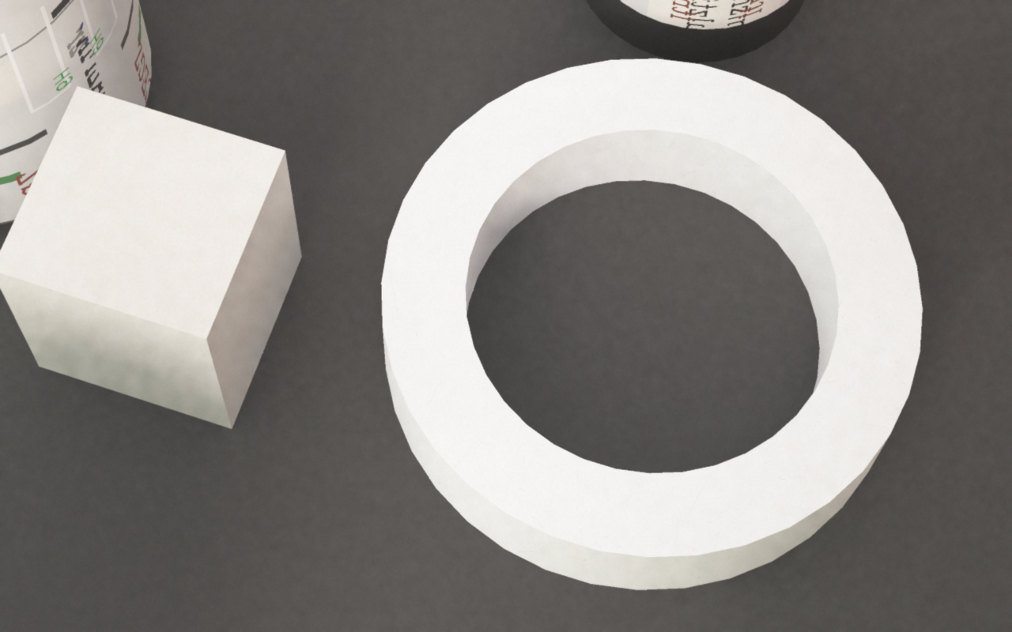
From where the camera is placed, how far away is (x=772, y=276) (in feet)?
1.501

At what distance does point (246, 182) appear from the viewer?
1.336ft

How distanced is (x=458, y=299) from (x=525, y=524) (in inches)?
1.92

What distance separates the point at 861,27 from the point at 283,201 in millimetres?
146

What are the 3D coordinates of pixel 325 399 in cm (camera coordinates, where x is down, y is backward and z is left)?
(1.8, -44.4, 3.8)

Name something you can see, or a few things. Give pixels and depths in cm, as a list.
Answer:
- block (152, 256): 40.1 cm

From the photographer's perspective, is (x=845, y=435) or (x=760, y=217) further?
(x=760, y=217)

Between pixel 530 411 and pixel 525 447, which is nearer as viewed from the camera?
pixel 525 447

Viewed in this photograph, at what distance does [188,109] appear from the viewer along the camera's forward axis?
0.469 metres

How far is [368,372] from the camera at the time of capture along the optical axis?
17.58 inches

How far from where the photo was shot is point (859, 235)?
0.435 meters

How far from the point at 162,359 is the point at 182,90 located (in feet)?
0.270

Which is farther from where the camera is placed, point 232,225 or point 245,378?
point 245,378

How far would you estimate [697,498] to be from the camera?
41.2 centimetres

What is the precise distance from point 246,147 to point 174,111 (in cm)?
6.5

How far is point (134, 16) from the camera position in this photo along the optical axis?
0.442m

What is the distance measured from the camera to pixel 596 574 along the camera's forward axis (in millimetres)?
423

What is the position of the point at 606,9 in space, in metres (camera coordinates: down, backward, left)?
(-0.069, -0.474, -0.023)
